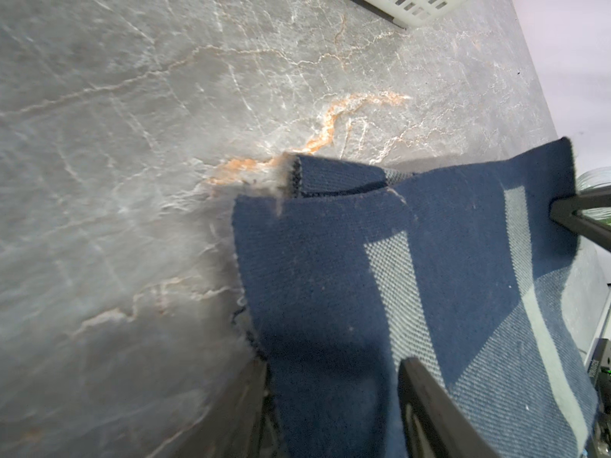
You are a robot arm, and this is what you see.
Camera-to-spot at pixel (x=261, y=89) range?
A. 194 millimetres
B. 128 millimetres
C. 57 millimetres
D. 85 millimetres
=> B.
Taking the spot at pixel (x=291, y=155) as the closer one, how much farther is the spot at pixel (x=483, y=76)?
A. 171 millimetres
B. 268 millimetres
=> A.
Which object has the greater depth, the spot at pixel (x=537, y=181) or the spot at pixel (x=91, y=204)?
A. the spot at pixel (x=537, y=181)
B. the spot at pixel (x=91, y=204)
=> A.
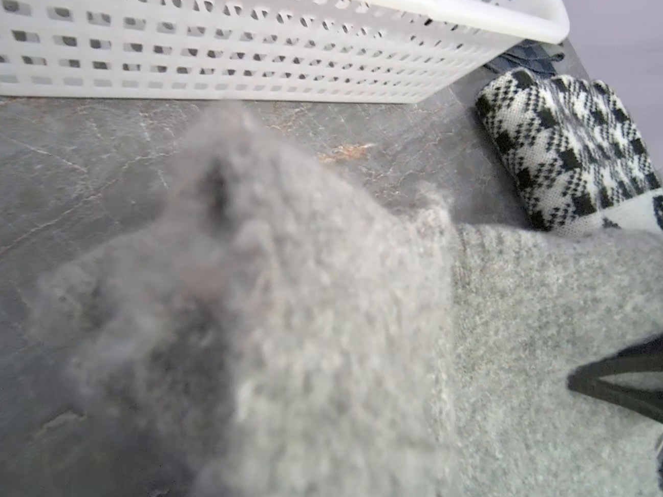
Camera-to-spot at pixel (x=587, y=49) range?
A. 573 millimetres
B. 149 millimetres
C. 292 millimetres
=> A.
Taking the spot at pixel (x=324, y=492) as the closer one, how much farther is the spot at pixel (x=251, y=72)?
A. 109 millimetres
B. 219 millimetres
C. 27 millimetres
D. 54 millimetres
=> A.
Which object has the greater depth, the spot at pixel (x=595, y=57) or the spot at pixel (x=481, y=322)?
A. the spot at pixel (x=481, y=322)
B. the spot at pixel (x=595, y=57)
=> B.
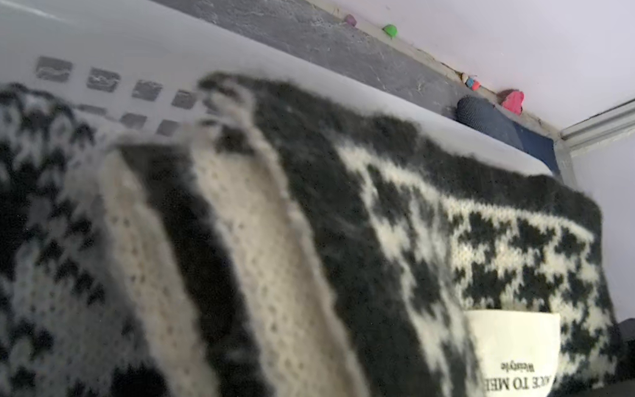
Camera-to-spot at pixel (x=528, y=192) range?
A. 162 millimetres
B. 81 millimetres
=> A.
Taking the spot at pixel (x=38, y=38) as the closer one, how much farther is the spot at pixel (x=455, y=211)?
A. 19 millimetres
B. 40 millimetres
=> B.
Which object has the greater depth, the spot at pixel (x=453, y=42) or the spot at pixel (x=133, y=84)?
A. the spot at pixel (x=133, y=84)
B. the spot at pixel (x=453, y=42)
=> B.
